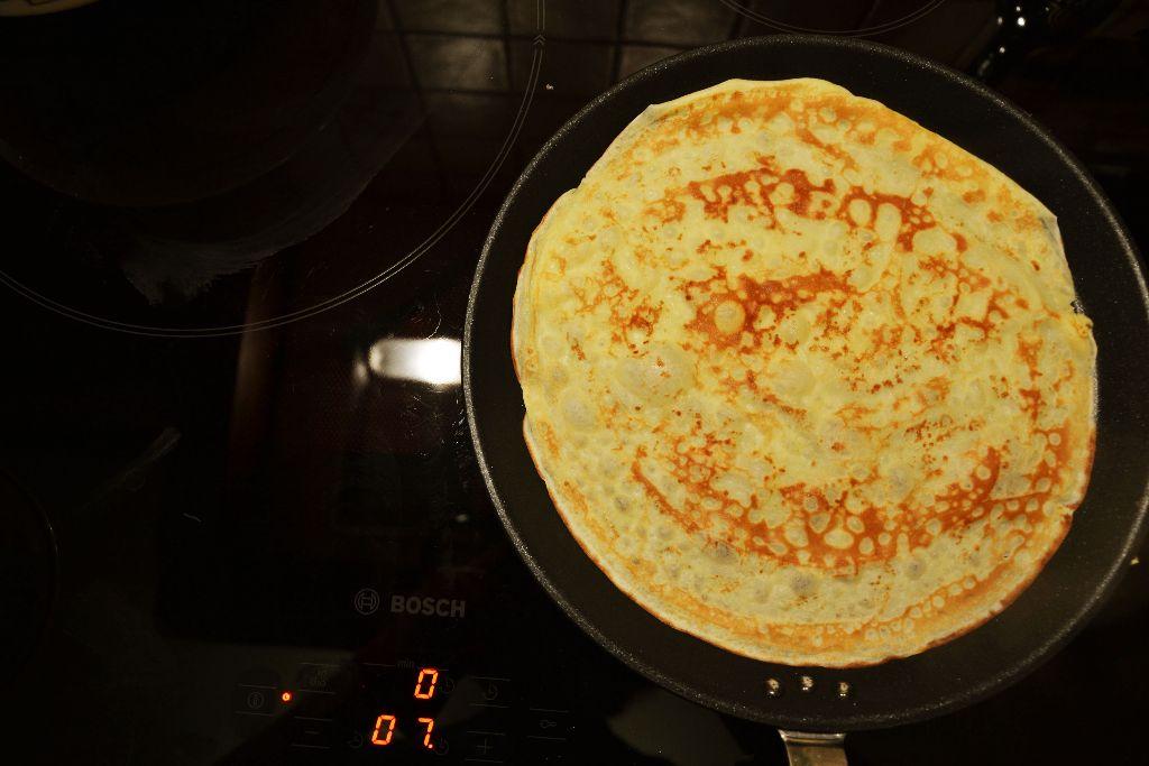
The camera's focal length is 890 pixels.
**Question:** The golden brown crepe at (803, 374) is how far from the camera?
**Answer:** 13.5 in

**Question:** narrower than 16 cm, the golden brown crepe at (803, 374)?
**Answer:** no

